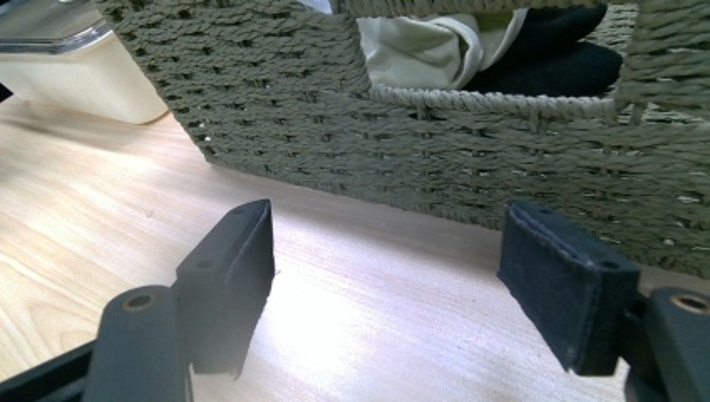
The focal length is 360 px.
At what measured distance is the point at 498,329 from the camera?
14.2cm

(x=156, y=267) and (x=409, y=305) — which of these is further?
(x=156, y=267)

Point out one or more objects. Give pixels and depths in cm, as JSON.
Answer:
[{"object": "basket wall", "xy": [468, 158], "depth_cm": 14.4}]

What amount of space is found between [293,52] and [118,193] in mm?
202

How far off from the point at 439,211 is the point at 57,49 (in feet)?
0.970

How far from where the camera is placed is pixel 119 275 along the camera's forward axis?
21.4 centimetres

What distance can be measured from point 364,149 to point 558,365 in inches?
4.52

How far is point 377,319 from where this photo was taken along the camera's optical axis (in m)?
0.157

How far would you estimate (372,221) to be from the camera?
191 millimetres

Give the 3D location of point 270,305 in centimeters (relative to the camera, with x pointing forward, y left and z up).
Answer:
(17.4, 4.0, -5.0)

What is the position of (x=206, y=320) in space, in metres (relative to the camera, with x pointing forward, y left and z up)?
(0.068, 0.028, -0.023)

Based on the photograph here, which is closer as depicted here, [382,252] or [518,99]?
[518,99]

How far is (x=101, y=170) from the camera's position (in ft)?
0.967

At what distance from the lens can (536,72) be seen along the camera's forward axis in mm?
202

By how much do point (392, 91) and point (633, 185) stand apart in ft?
0.288

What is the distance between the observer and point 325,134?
174 mm

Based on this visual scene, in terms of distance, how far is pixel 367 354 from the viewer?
0.149m

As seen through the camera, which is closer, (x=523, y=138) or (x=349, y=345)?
(x=523, y=138)
